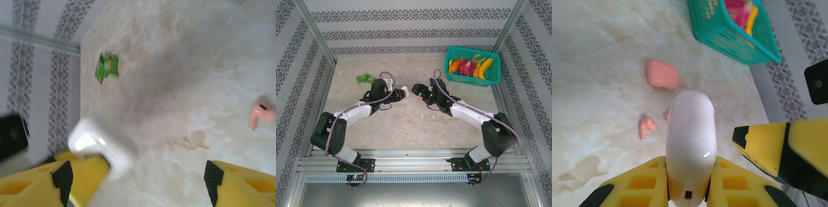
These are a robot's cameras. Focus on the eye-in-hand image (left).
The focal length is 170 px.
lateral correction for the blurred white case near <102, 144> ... left
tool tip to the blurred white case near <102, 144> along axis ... 3.8 cm
